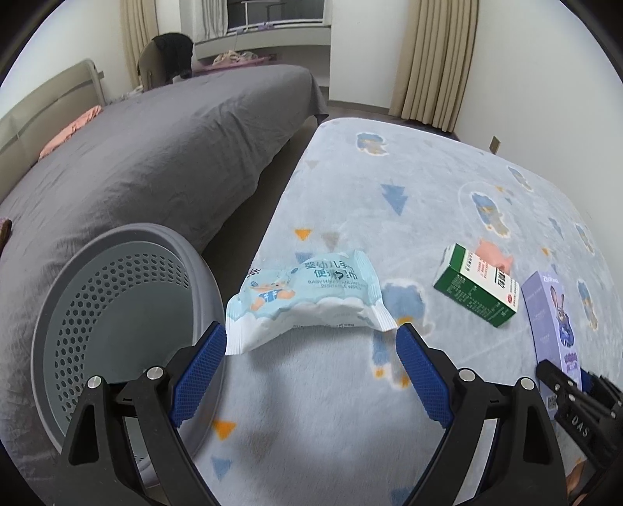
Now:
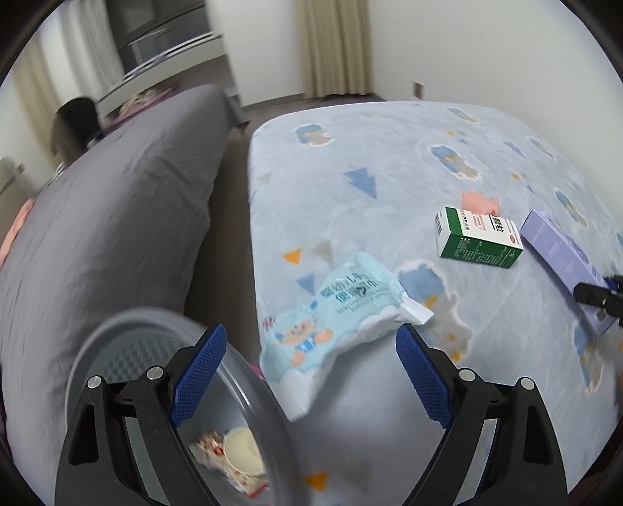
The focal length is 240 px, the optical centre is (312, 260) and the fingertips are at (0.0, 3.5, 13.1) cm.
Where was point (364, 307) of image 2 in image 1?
[333, 288]
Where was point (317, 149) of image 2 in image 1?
[369, 157]
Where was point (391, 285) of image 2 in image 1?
[371, 287]
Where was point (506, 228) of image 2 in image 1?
[508, 287]
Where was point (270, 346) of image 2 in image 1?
[244, 290]
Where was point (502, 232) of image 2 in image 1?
[502, 288]
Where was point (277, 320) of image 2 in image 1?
[260, 272]
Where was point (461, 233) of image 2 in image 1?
[459, 270]
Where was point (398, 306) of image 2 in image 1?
[367, 304]
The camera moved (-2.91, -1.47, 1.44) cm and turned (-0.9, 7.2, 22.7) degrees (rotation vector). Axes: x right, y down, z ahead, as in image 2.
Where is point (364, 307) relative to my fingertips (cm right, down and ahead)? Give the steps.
In image 1: (333, 288)
Lens distortion: small
With the camera's turn undone = (333, 288) rotated by (0.9, -7.2, -22.7) degrees = (312, 280)
Shift in x = 312 - 364 = -52 px
Pixels from centre = 312 - 312 = 0 px
Depth = (focal length * move right - pixels from centre * move ahead) / shift = (240 * (-2.91) - 0 * 1.44) / (-52) = (-698.4 - 0) / (-52) = -698.4 / (-52) = 13.4 cm
Right of the camera = (x - centre x) * depth / focal length = (364 - 312) * 13.4 / 240 = 2.9 cm
Down from the camera = (y - centre y) * depth / focal length = (307 - 260) * 13.4 / 240 = 2.6 cm
From the fingertips = (right, down, depth) - fingertips = (2.9, 2.6, 13.4) - (0.0, 3.5, 13.1) = (2.9, -0.9, 0.3) cm
If I closed now, would that point be between the fingertips? maybe
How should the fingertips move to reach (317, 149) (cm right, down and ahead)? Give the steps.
In image 1: (369, 157)
Lens distortion: small
With the camera's turn undone = (369, 157) rotated by (0.9, -7.2, -22.7) degrees = (295, 146)
Shift in x = 295 - 317 = -22 px
Pixels from centre = 295 - 312 = -17 px
Depth = (focal length * move right - pixels from centre * move ahead) / shift = (240 * (-2.91) - (-17) * 1.44) / (-22) = (-698.4 - (-24.48)) / (-22) = -673.92 / (-22) = 30.6 cm
Right of the camera: about 0.8 cm
Down from the camera: about -15.3 cm
From the fingertips = (right, down, depth) - fingertips = (0.8, -15.3, 30.6) - (0.0, 3.5, 13.1) = (0.8, -18.8, 17.5) cm
If I closed now, would that point be between the fingertips? no
